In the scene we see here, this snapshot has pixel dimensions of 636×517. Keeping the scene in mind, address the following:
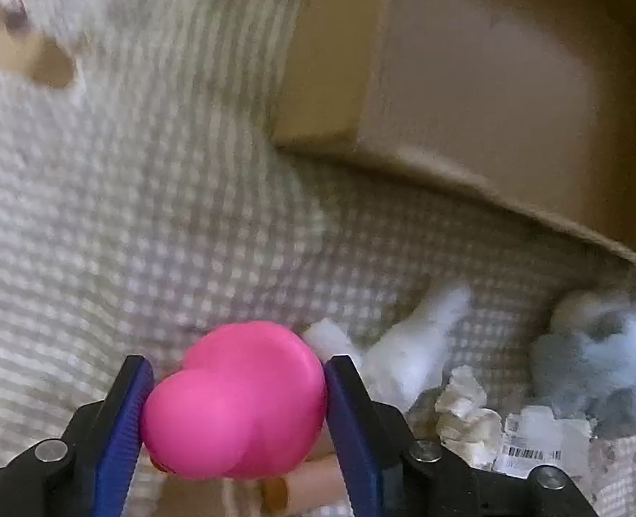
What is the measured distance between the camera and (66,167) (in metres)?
0.150

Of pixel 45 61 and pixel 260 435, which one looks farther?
pixel 45 61

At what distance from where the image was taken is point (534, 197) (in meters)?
0.240

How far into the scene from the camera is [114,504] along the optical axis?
73 millimetres

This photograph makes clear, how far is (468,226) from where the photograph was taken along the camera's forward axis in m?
0.201

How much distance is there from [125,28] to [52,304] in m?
0.129

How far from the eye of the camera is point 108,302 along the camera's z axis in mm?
149

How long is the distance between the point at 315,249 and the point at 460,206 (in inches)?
3.03

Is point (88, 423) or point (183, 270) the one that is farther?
point (183, 270)

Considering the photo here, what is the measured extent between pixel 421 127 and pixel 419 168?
0.345 feet

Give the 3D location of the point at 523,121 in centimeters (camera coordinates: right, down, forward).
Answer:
(12.4, -7.8, 23.4)

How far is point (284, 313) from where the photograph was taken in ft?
0.555

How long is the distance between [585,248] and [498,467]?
13.3cm

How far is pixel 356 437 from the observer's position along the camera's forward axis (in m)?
0.091

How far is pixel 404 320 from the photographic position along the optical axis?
0.188 m

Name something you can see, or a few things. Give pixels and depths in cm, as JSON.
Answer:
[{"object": "bright pink soft toy", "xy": [234, 404], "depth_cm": 10.0}, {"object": "checked bedspread", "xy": [70, 207], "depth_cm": 14.9}]

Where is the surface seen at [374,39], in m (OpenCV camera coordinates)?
(0.016, -0.054, 0.100)
